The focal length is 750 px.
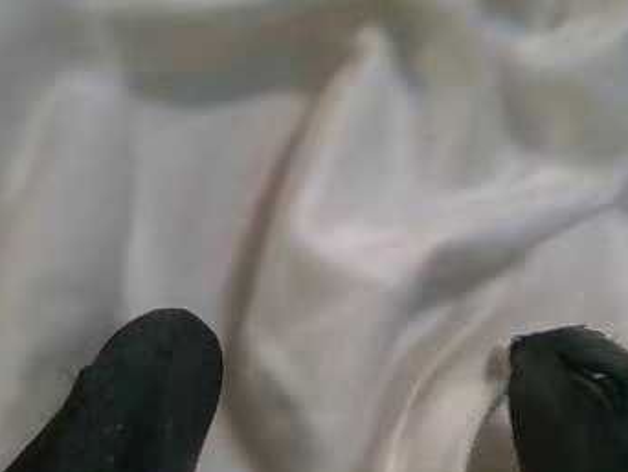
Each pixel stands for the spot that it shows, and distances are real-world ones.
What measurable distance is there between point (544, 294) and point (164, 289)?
6.4 cm

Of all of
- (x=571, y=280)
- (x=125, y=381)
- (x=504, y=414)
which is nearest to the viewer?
(x=125, y=381)

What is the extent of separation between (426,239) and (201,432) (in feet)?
0.158

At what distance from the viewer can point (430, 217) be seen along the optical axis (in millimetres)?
121

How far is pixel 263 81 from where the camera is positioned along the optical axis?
0.400ft

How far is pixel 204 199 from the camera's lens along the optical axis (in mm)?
118

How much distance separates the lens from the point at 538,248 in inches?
5.14

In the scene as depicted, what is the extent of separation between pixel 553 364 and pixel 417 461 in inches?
0.98

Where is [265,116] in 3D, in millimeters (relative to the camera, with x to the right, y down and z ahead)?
(-8, -19, 123)

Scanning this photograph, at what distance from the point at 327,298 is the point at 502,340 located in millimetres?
29

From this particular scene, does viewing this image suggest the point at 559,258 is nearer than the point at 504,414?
No

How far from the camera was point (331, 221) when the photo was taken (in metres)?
0.116

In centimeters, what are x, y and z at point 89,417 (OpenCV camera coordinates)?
(-2.2, 1.8, 7.2)

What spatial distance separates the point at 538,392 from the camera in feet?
0.305

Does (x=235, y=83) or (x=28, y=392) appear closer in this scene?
(x=28, y=392)

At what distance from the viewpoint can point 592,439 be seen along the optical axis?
0.256ft

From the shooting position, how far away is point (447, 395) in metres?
0.107

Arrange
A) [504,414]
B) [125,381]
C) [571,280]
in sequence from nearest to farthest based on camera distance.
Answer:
[125,381], [504,414], [571,280]

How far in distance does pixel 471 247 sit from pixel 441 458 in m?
0.036

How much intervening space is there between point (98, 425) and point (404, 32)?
0.282 feet

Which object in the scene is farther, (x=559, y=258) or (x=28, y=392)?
(x=559, y=258)

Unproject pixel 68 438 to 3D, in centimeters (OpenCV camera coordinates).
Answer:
(-2.3, 1.9, 6.9)

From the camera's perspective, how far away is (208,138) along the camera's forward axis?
0.391ft
